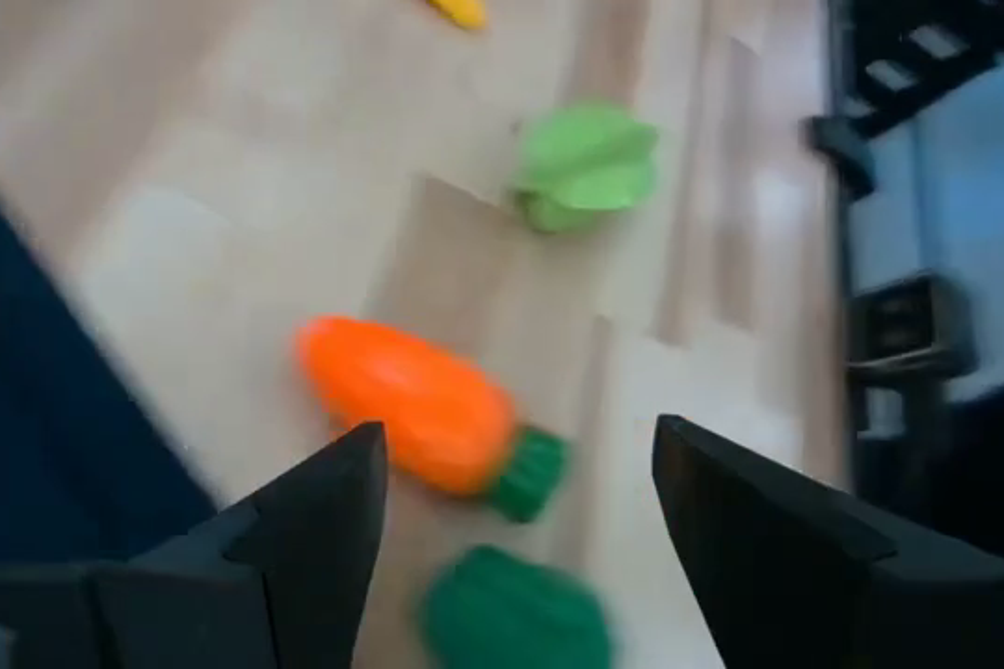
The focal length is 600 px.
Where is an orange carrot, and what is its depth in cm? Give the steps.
Location: (417, 409)
Endpoints: (298, 346), (559, 477)
Span in pixels = √((559 - 298)² + (477 - 346)²) = 292 px
Real span ≈ 8.9 cm
Depth = focal length · real span / span in pixels = 600 · 8.9 / 292 = 18.3 cm
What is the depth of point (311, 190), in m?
0.222
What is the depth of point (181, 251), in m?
0.195
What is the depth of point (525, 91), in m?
0.287
